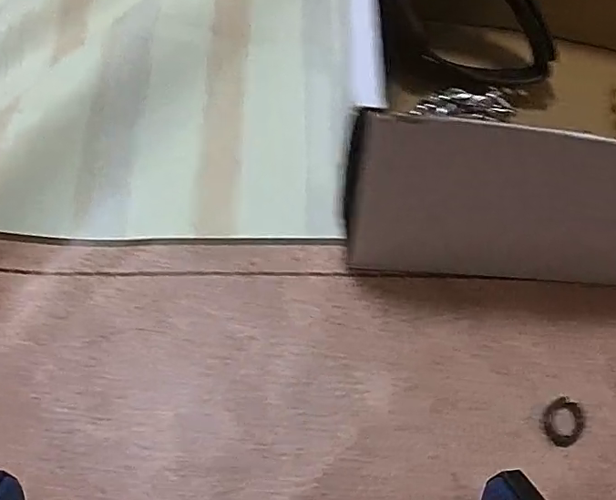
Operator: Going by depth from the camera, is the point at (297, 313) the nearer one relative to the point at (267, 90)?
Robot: Yes.
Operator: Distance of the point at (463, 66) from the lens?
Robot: It's roughly 20.1 centimetres from the lens.
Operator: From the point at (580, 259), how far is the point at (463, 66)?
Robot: 9.1 centimetres
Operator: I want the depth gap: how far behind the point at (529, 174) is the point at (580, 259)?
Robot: 3.3 centimetres behind.
